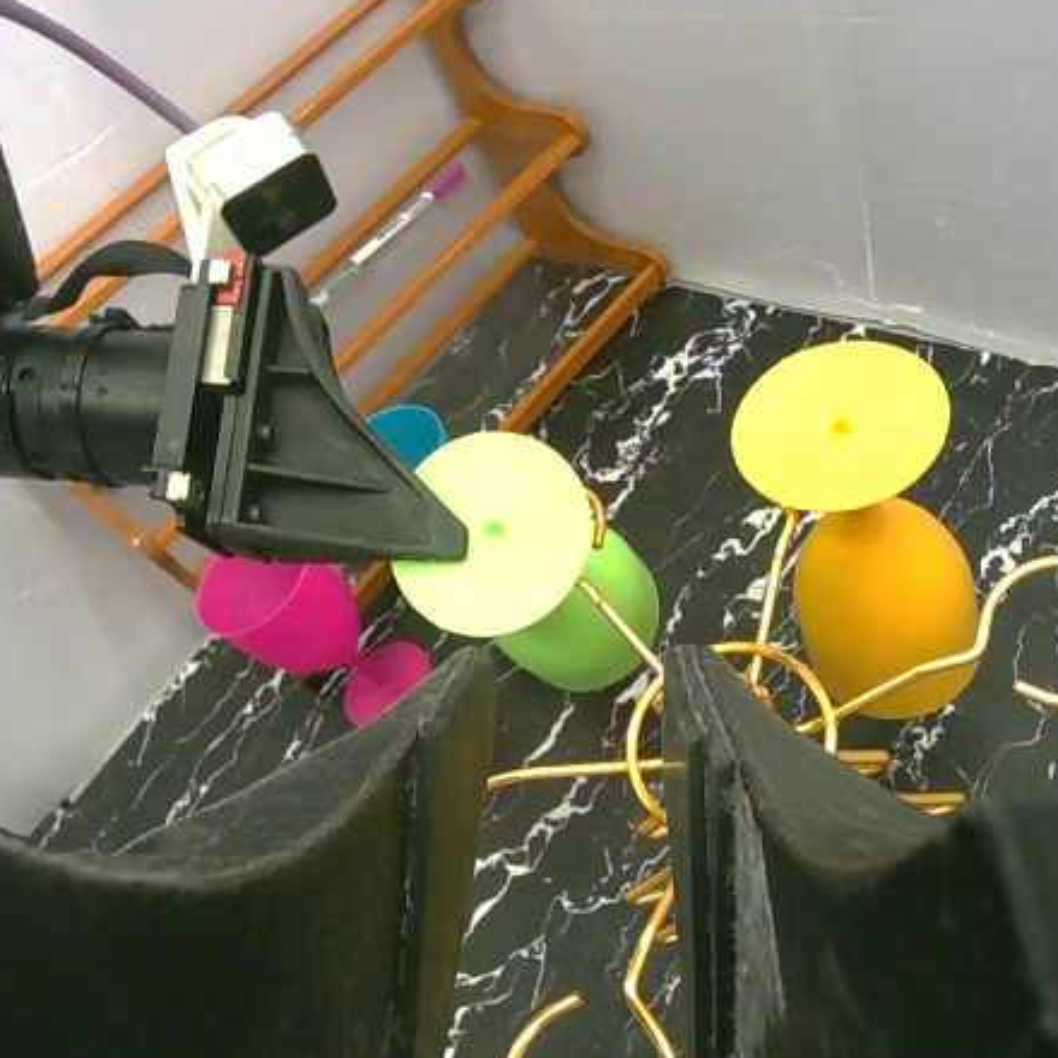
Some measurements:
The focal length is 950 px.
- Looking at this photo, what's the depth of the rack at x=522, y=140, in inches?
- 32.9 inches
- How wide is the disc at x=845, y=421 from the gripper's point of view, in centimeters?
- 7.2 centimeters
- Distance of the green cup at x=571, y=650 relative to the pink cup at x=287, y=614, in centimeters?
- 22.3 centimeters
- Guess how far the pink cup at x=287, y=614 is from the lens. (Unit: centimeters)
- 57.4 centimeters
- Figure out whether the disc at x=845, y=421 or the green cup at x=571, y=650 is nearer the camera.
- the disc
